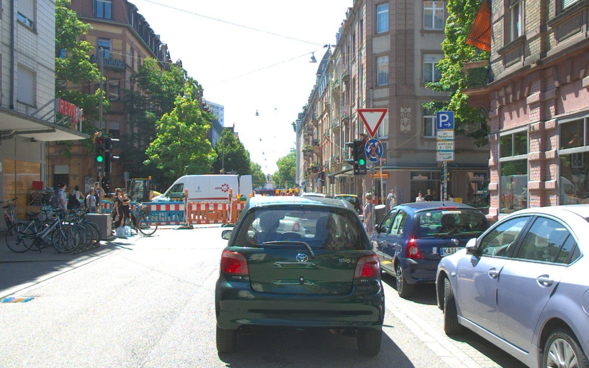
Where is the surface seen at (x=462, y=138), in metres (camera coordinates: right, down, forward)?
(11.52, -2.96, 40.39)

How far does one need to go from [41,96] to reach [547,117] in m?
18.5

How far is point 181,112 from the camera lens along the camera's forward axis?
46588 millimetres

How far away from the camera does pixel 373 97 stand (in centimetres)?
4169

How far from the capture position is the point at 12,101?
67.6 feet

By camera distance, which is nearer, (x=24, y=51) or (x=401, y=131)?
(x=24, y=51)

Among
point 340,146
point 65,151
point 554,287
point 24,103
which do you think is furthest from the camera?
point 340,146

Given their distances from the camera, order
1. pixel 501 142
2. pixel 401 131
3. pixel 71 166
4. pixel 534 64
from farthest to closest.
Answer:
pixel 71 166 → pixel 401 131 → pixel 501 142 → pixel 534 64

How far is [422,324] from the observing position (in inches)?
286

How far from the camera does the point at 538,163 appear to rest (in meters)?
15.0

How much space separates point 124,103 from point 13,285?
42.8m

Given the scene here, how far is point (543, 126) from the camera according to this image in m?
14.7

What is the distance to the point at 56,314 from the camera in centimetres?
762

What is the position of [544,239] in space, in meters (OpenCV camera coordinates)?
(2.11, 0.45, 4.96)

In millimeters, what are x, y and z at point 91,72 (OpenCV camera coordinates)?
(-15656, -8201, 45098)

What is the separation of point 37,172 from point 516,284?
22.6m

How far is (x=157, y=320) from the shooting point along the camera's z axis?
7182mm

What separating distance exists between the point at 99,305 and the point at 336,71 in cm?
5647

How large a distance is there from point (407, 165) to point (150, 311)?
34.1m

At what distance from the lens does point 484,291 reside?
567 centimetres

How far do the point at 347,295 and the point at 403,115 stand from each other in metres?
36.2

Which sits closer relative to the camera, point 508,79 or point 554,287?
point 554,287

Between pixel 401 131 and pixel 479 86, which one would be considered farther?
pixel 401 131
